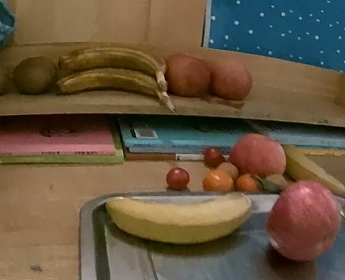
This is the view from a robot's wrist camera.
So how much further back is the wooden shelf at (304, 108) than the red apple at (304, 227), then? Answer in a sentence.

The front-to-back separation from the red apple at (304, 227) back to the wooden shelf at (304, 108) is 11.7 inches.

In this picture, how far from the camera is the yellow banana at (177, 218)? Answer in a sentence.

Along the camera's viewing axis, the yellow banana at (177, 218) is 10.2 inches out.

Find the depth of the spot at (138, 196). Answer in a sentence.

The depth of the spot at (138, 196) is 12.2 inches.

I'm trying to figure out if the spot at (142, 80) or the spot at (337, 279) is closer to the camera. Which? Answer in a sentence.

From the camera's viewpoint, the closer of the spot at (142, 80) and the spot at (337, 279) is the spot at (337, 279).

Please tell me the depth of the spot at (313, 269) as seen from the camera. Answer in a sentence.

The depth of the spot at (313, 269) is 9.9 inches.

distance the spot at (142, 80) and the yellow banana at (177, 218)
Answer in a sentence.

Measured point to point, the spot at (142, 80) and the yellow banana at (177, 218) are 9.8 inches apart.

